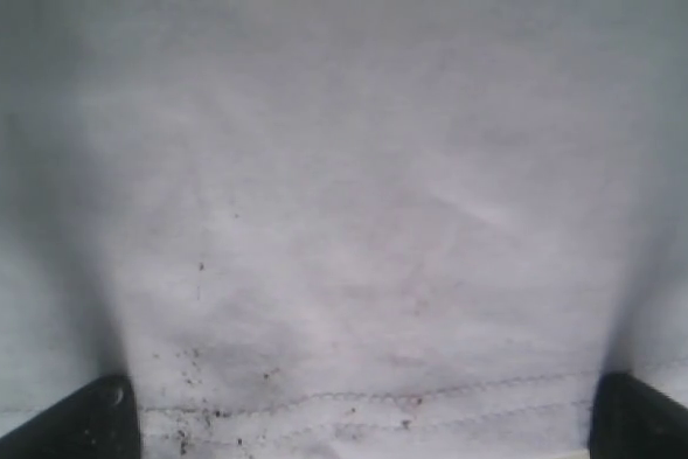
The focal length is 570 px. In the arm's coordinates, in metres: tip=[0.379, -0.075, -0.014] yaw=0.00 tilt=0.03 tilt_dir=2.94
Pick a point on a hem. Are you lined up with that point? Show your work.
Hem: at (366, 422)
Spot straight below the gripper: (370, 419)
Gap right in the image ≈ -0.001 m
Gap up in the image ≈ 0.000 m
Image right, in the arm's axes = (cos(yaw), sin(yaw)) = (cos(0.00), sin(0.00)) = (1.000, 0.000)
Image up, in the arm's axes = (-sin(yaw), cos(yaw)) = (0.000, 1.000)
Move = gap right × image right + gap up × image up = -0.001 × (1.000, 0.000) + 0.000 × (0.000, 1.000) = (-0.001, 0.000) m
Goal = tip + move = (0.379, -0.075) + (-0.001, 0.000) = (0.378, -0.075) m
Length of the move = √((-0.001)² + 0.000²) = 0.001 m
Lined up (within 0.02 m)? 0.001 < 0.02, so yes
